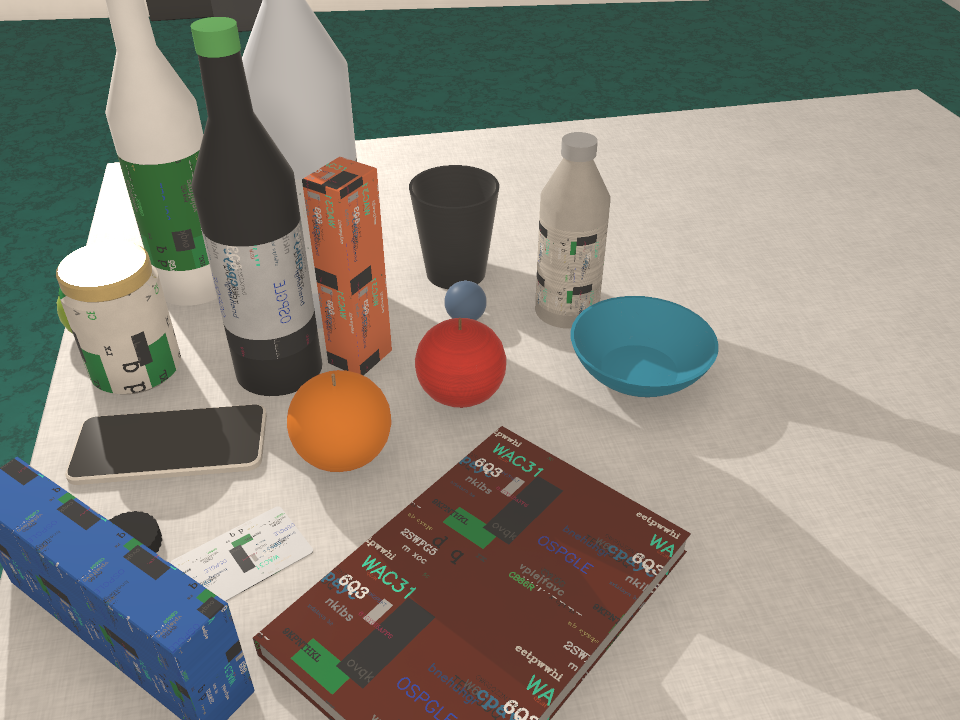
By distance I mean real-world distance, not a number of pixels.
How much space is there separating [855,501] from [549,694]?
0.294 m

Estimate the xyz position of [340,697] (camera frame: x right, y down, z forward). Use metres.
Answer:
(-0.082, 0.198, 0.516)

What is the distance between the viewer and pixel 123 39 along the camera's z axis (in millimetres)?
712

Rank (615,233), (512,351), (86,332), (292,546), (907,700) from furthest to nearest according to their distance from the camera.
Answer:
(615,233) > (512,351) > (86,332) > (292,546) > (907,700)

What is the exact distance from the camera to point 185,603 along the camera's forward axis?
0.481 meters

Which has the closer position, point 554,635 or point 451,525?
point 554,635

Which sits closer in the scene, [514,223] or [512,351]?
[512,351]

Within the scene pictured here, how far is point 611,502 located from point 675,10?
3.457m

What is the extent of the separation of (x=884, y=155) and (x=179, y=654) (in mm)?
1008

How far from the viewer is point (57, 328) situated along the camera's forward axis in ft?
6.453

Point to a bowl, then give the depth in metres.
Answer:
(643, 345), 0.797 metres

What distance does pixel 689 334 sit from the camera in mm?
779

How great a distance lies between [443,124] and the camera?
2788mm

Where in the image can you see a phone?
[168, 444]

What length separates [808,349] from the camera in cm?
80.0

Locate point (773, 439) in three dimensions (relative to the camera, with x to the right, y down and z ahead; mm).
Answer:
(238, 64, 710)

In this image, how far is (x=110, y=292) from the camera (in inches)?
27.00

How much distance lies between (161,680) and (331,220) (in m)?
0.345

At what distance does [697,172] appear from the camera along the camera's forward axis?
1.064m
